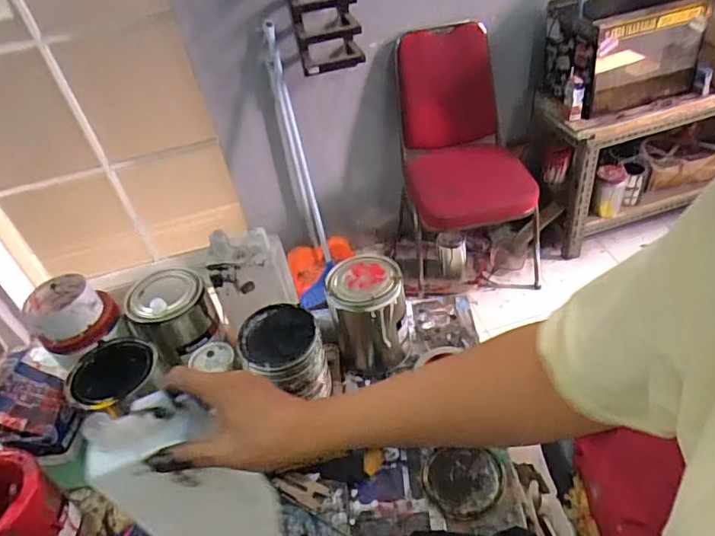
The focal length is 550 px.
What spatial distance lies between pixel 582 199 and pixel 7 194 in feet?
7.054

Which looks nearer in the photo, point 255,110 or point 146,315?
point 146,315

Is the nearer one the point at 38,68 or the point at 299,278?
the point at 38,68

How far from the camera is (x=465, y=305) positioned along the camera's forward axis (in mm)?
905

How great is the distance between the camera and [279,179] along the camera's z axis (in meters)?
2.071

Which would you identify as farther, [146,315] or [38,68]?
[38,68]

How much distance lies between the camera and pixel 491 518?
2.103 feet

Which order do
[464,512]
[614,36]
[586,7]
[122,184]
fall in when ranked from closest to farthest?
1. [464,512]
2. [614,36]
3. [586,7]
4. [122,184]

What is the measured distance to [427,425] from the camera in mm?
451

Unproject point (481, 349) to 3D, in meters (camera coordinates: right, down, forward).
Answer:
(0.107, 0.070, 0.464)

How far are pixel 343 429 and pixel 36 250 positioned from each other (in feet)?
7.414

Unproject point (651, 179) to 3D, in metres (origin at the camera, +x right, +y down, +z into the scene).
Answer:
(1.159, -0.349, 2.097)

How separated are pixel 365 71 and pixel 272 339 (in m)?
1.437

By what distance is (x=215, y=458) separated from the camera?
0.460 m

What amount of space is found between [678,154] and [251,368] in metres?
2.266

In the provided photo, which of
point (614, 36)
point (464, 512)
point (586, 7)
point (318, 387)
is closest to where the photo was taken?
point (464, 512)

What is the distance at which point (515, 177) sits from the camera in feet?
5.918

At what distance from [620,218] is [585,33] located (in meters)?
0.723

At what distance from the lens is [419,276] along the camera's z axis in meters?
2.070

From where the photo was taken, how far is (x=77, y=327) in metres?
0.741

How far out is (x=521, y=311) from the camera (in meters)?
1.992

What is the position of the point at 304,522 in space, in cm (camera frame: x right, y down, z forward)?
(-6.3, 30.4, 66.0)

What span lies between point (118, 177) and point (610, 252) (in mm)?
1945
